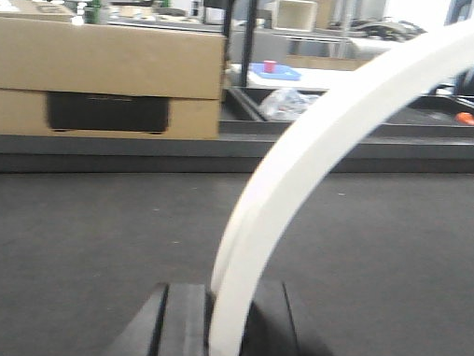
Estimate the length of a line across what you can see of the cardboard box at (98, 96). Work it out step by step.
Physical size ≈ 21.0 cm
Edge pixels: (96, 135), (102, 25)
Apparent size = √((102 − 96)² + (135 − 25)²) = 110 px
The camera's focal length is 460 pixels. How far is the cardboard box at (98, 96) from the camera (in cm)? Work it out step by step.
Distance = focal length × physical size ÷ apparent size = 460 × 21.0 ÷ 110 = 87.8 cm
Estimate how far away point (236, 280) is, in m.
0.091
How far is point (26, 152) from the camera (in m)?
0.887
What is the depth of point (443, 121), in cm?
179.2
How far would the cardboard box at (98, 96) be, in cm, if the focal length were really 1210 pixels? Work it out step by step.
Distance = focal length × physical size ÷ apparent size = 1210 × 21.0 ÷ 110 = 231.0 cm
